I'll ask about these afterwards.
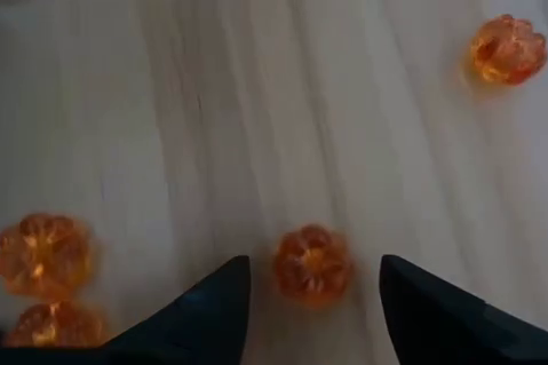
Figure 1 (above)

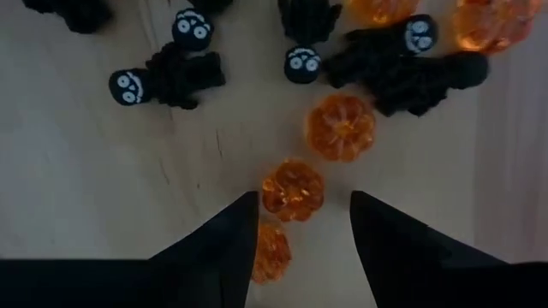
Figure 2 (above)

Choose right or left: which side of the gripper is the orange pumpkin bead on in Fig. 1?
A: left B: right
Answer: A: left
